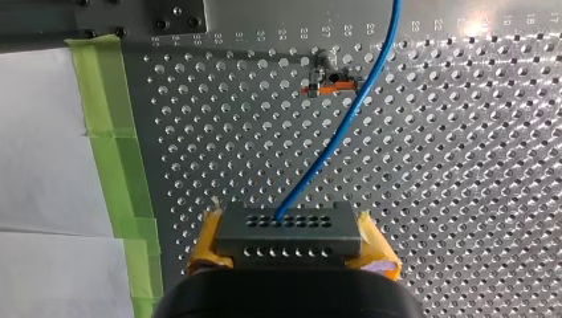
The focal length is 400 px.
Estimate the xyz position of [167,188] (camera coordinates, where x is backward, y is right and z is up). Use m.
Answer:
(-0.429, -0.124, -0.020)

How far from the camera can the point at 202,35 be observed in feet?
1.219

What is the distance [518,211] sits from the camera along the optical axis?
1.372ft

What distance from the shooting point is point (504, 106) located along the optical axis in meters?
0.382

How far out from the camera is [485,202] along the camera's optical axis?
0.416m

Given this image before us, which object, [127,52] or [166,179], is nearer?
[127,52]

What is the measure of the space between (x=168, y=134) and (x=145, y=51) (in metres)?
0.083

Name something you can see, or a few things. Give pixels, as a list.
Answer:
- dark grey rectangular connector (289, 224)
- small orange-tipped clip (329, 84)

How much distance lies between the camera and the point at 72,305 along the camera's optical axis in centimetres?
50.2

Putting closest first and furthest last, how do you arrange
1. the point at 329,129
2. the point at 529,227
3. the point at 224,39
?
the point at 224,39, the point at 329,129, the point at 529,227

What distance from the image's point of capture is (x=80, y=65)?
1.274 feet

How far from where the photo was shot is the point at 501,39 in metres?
0.360

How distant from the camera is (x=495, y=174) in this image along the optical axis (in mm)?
405

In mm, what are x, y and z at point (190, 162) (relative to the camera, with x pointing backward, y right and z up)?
(-417, -97, 8)

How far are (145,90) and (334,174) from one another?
0.207 m

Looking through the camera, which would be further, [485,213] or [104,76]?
[485,213]

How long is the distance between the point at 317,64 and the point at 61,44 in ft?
0.807
